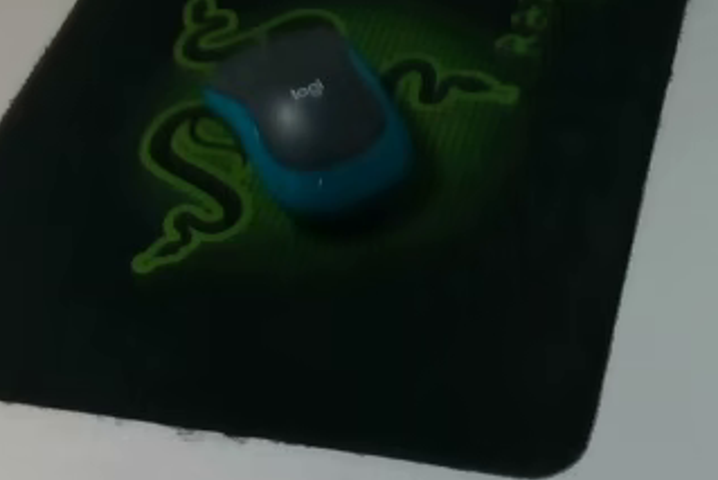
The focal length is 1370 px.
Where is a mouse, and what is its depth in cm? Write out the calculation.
Position in the image: (313, 116)
Opposite edges: (259, 44), (371, 202)
Apparent span = √((371 − 259)² + (202 − 44)²) = 194 px
Real span ≈ 7.1 cm
Distance from the camera = focal length × real span ÷ apparent span = 1370 × 7.1 ÷ 194 = 50.1 cm
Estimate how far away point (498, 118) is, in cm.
50.8
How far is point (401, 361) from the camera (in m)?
0.444
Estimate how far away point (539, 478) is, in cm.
41.5
